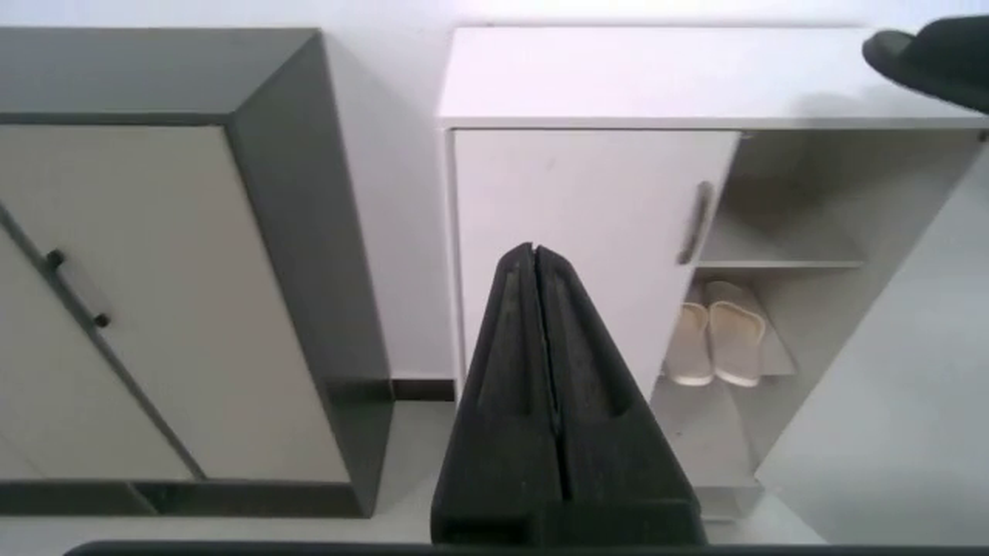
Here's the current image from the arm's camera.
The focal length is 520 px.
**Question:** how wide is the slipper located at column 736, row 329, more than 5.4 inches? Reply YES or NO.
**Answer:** NO

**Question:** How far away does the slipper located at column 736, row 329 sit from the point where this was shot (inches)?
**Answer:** ~30.2 inches

